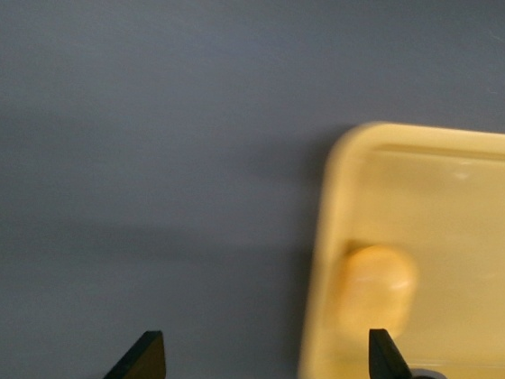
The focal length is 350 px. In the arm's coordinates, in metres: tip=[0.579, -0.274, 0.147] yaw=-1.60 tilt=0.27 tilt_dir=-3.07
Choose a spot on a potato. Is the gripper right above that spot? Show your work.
Potato: pixel (377, 288)
Spot straight below the gripper: (272, 231)
Gap right in the picture ≈ 0.083 m
Gap up in the picture ≈ -0.034 m
Picture right, in the arm's axes = (cos(yaw), sin(yaw)) = (cos(-1.60), sin(-1.60)) = (-0.029, -1.000)
Picture up, in the arm's axes = (-sin(yaw), cos(yaw)) = (1.000, -0.029)
Move = gap right × picture right + gap up × picture up = 0.083 × (-0.029, -1.000) + (-0.034) × (1.000, -0.029) = (-0.036, -0.082) m
New position = tip + move = (0.579, -0.274) + (-0.036, -0.082) = (0.543, -0.356) m
Distance to move = √((-0.036)² + (-0.082)²) = 0.090 m
Lined up (within 0.02 m)? 0.090 ≥ 0.02, so no
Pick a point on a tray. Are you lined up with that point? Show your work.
Tray: pixel (485, 226)
Spot straight below the gripper: (272, 231)
Gap right in the picture ≈ 0.191 m
Gap up in the picture ≈ -0.002 m
Picture right, in the arm's axes = (cos(yaw), sin(yaw)) = (cos(-1.60), sin(-1.60)) = (-0.029, -1.000)
Picture up, in the arm's axes = (-sin(yaw), cos(yaw)) = (1.000, -0.029)
Move = gap right × picture right + gap up × picture up = 0.191 × (-0.029, -1.000) + (-0.002) × (1.000, -0.029) = (-0.008, -0.191) m
New position = tip + move = (0.579, -0.274) + (-0.008, -0.191) = (0.571, -0.465) m
Distance to move = √((-0.008)² + (-0.191)²) = 0.191 m
Lined up (within 0.02 m)? 0.191 ≥ 0.02, so no
